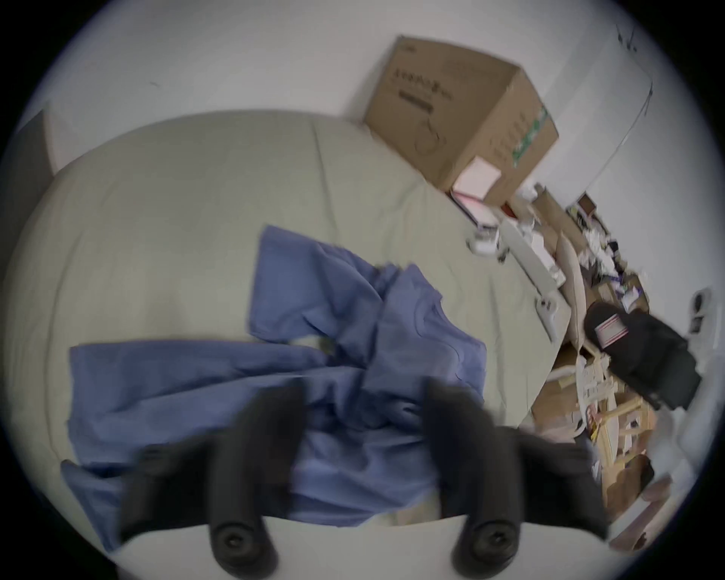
Give me the range from the camera to point (187, 401).
Answer: Roughly 10.9 centimeters
How far from the camera would you say point (462, 141) is?
Answer: Roughly 48.5 centimeters
Going by depth from the camera, is point (494, 263) the nearer one relative to point (353, 340)?
Answer: No
Please report the distance between the lens and point (204, 213).
Answer: Roughly 25.2 centimeters
So is point (203, 220) further from the camera than 13 centimeters, would you say?
Answer: Yes
the depth at point (484, 201)?
Answer: Roughly 74.4 centimeters
I need the actual distance from point (484, 201) to point (203, 220), not the on-screen one.
Answer: Roughly 92.3 centimeters
